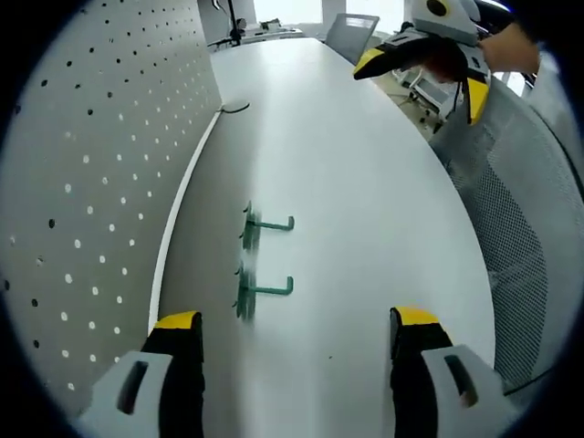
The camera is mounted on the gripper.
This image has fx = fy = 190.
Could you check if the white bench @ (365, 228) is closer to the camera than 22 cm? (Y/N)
Y.
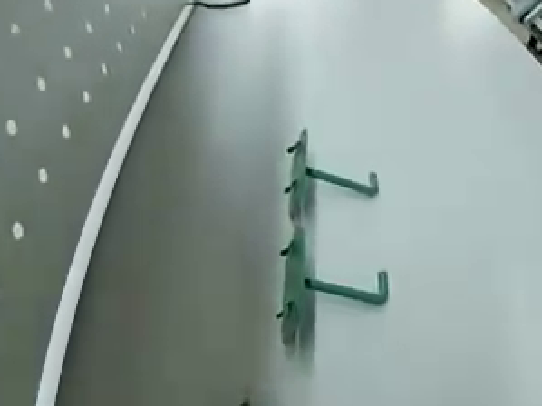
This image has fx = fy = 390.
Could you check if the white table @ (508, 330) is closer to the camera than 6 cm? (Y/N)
N.
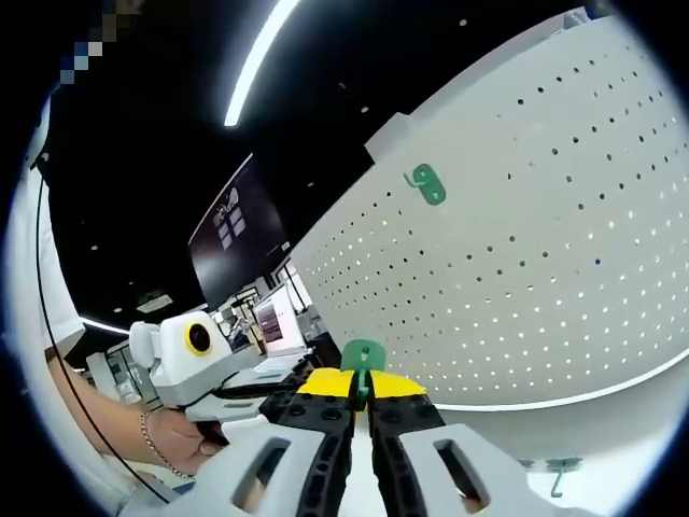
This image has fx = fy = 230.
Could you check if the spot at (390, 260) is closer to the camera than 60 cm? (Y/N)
Y.
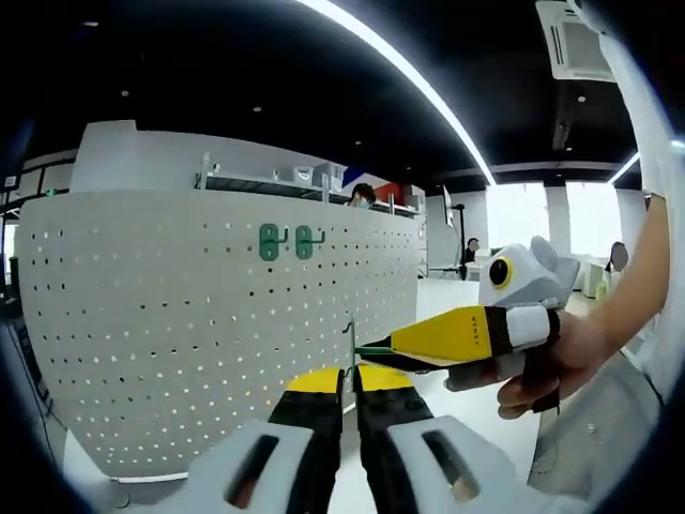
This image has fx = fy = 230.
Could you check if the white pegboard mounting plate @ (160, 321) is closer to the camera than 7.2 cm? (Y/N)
N.
